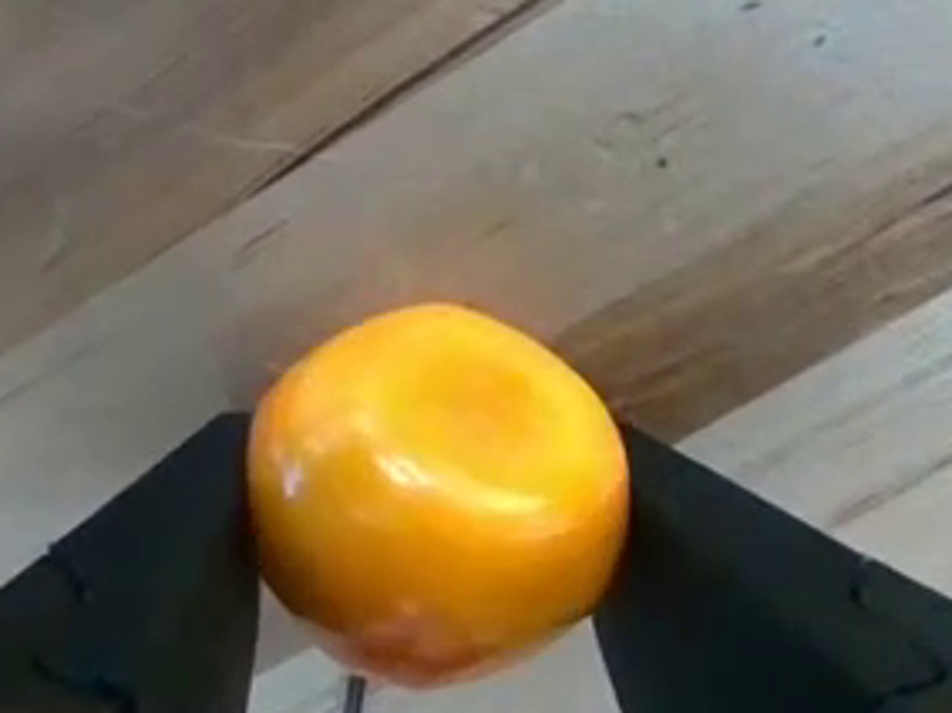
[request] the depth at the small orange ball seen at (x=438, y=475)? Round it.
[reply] 3 inches
